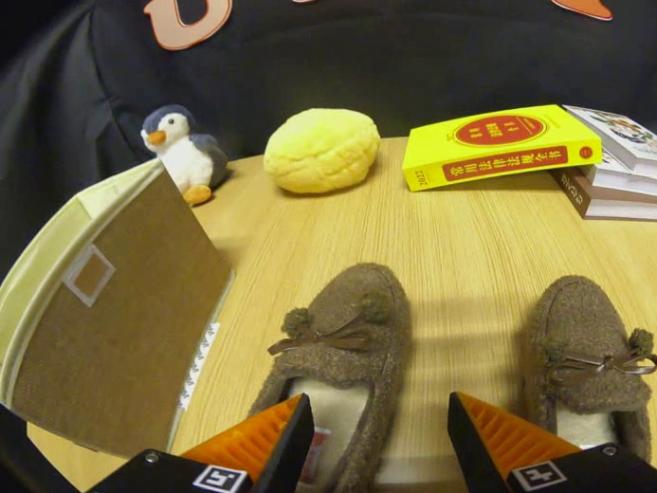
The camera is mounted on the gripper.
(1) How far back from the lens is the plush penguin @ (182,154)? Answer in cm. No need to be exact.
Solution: 50 centimetres
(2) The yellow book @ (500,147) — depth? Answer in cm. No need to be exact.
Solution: 33 centimetres
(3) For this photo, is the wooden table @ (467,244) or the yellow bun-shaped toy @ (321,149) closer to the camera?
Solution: the wooden table
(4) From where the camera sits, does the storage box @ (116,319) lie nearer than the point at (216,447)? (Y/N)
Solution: N
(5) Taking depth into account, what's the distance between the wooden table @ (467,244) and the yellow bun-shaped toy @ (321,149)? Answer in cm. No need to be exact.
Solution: 23 centimetres
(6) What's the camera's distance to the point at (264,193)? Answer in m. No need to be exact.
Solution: 0.51 metres
